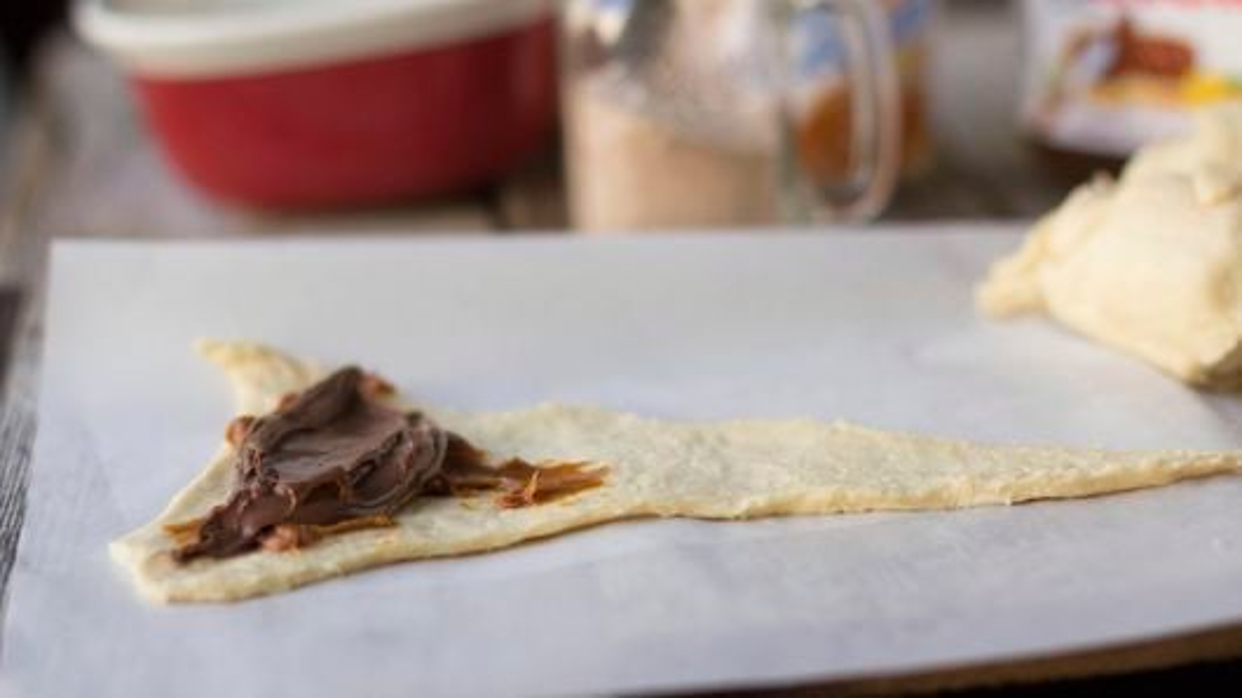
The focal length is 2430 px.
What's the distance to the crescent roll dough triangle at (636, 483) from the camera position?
0.410 meters
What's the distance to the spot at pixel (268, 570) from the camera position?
0.381 meters
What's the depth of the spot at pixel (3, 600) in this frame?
0.383 meters
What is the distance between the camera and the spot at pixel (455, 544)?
0.391 meters
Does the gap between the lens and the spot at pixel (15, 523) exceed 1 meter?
No
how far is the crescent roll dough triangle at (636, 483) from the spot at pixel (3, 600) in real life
0.105 meters
